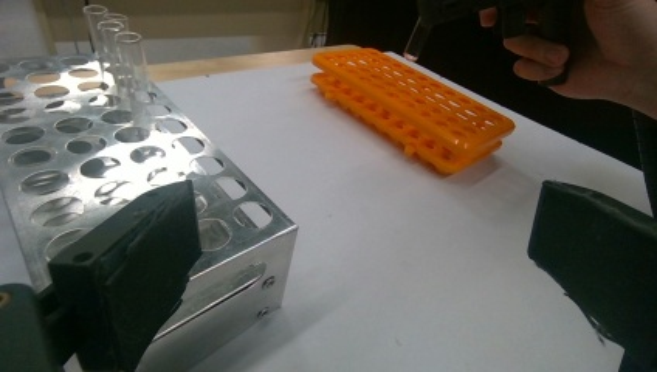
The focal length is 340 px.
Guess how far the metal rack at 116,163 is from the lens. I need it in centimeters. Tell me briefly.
The range from the camera to the metal rack at 116,163 is 17.9 centimeters.
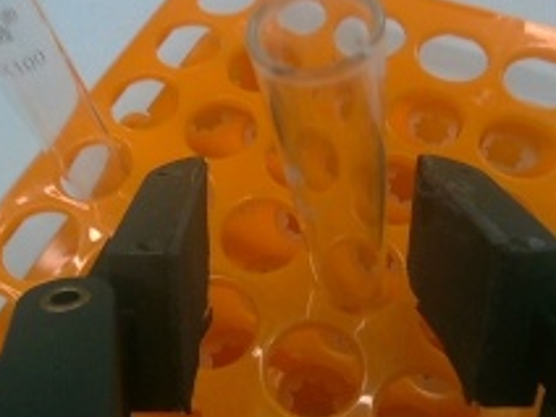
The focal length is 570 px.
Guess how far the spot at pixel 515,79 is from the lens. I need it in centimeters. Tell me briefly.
The range from the camera to the spot at pixel 515,79 is 15.3 centimeters.
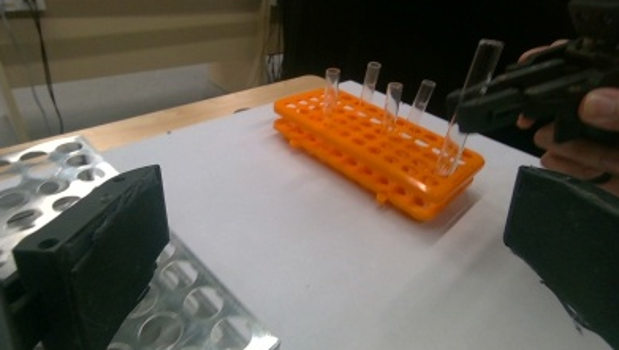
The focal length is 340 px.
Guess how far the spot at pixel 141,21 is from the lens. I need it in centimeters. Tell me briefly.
The range from the camera to the spot at pixel 141,21 is 141.9 centimeters.
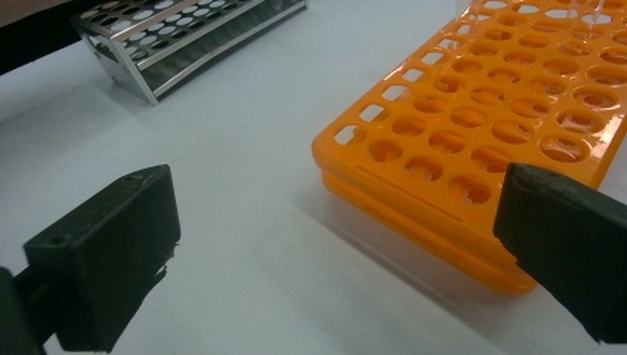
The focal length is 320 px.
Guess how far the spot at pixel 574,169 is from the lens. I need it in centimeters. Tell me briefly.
The range from the camera to the spot at pixel 574,169 is 13.8 centimeters.
